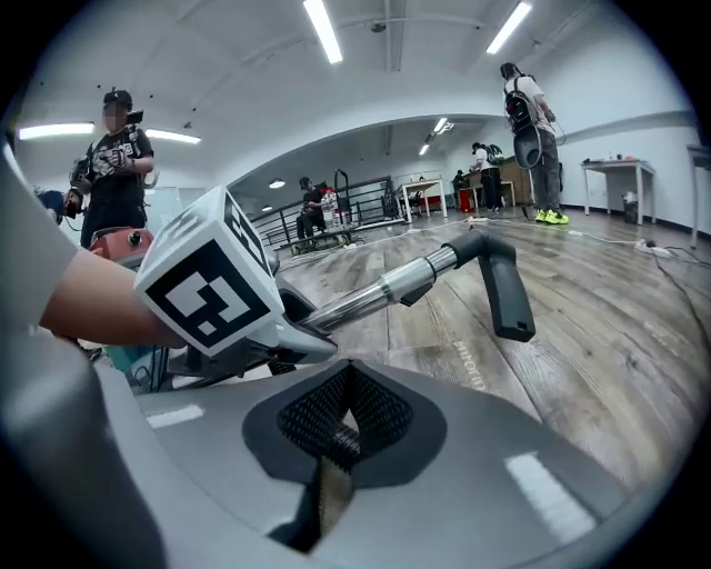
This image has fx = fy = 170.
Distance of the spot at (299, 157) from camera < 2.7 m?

nope

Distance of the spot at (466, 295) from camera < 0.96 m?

yep

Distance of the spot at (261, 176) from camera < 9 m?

yep

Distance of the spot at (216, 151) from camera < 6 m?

yep

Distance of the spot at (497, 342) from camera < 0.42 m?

yep

